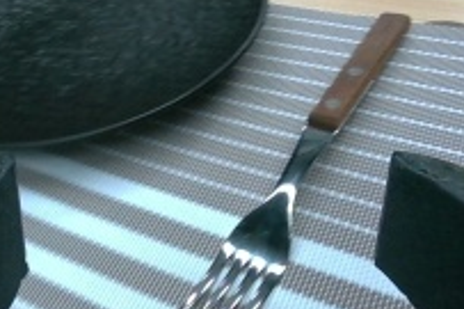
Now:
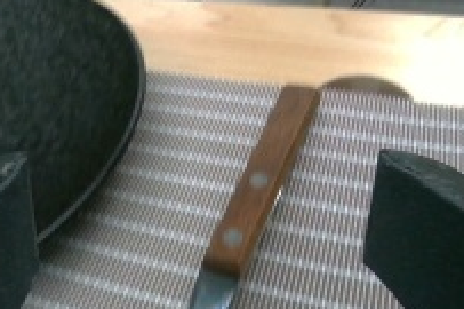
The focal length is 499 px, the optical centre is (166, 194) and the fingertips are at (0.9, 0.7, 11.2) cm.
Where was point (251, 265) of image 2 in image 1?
[342, 132]
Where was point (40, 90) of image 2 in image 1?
[178, 9]
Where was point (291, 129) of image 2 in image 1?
[384, 40]
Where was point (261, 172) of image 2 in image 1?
[357, 66]
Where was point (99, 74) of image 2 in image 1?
out of view
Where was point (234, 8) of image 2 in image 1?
out of view
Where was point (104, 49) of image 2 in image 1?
out of view
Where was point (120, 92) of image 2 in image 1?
[246, 8]
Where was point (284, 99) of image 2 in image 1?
[380, 22]
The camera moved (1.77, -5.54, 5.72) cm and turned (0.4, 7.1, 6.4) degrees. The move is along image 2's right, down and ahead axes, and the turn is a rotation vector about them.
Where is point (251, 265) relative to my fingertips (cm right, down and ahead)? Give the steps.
In image 1: (342, 132)
Lens distortion: small
Without the rotation = (342, 132) rotated by (-0.4, -7.1, -6.4) degrees = (268, 122)
Parallax in y = 122 - 265 = -143 px
Pixels from centre = 122 - 194 = -72 px
Depth = (focal length · move down - pixels from centre · move ahead) / parallax = (499 · (-5.54) - (-72) · 5.72) / (-143) = (-2764.46 - (-411.84)) / (-143) = -2352.62 / (-143) = 16.5 cm
Right of the camera = (x - centre x) · depth / focal length = (251 - 166) · 16.5 / 499 = 2.8 cm
Down from the camera = (y - centre y) · depth / focal length = (265 - 194) · 16.5 / 499 = 2.3 cm
From the fingertips = (right, down, depth) - fingertips = (2.8, 2.3, 16.5) - (0.9, 0.7, 11.2) = (1.9, 1.6, 5.3) cm
Would closing now pinch that exact spot? no
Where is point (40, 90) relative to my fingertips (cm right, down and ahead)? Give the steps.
In image 1: (178, 9)
Lens distortion: small
Without the rotation = (178, 9) rotated by (-0.4, -7.1, -6.4) degrees = (95, 15)
Parallax in y = 15 - 90 = -75 px
Pixels from centre = 15 - 194 = -179 px
Depth = (focal length · move down - pixels from centre · move ahead) / parallax = (499 · (-5.54) - (-179) · 5.72) / (-75) = (-2764.46 - (-1023.88)) / (-75) = -1740.58 / (-75) = 23.2 cm
Right of the camera = (x - centre x) · depth / focal length = (40 - 166) · 23.2 / 499 = -5.9 cm
Down from the camera = (y - centre y) · depth / focal length = (90 - 194) · 23.2 / 499 = -4.8 cm
From the fingertips = (right, down, depth) - fingertips = (-5.9, -4.8, 23.2) - (0.9, 0.7, 11.2) = (-6.8, -5.5, 12.0) cm
Would closing now pinch that exact spot? no
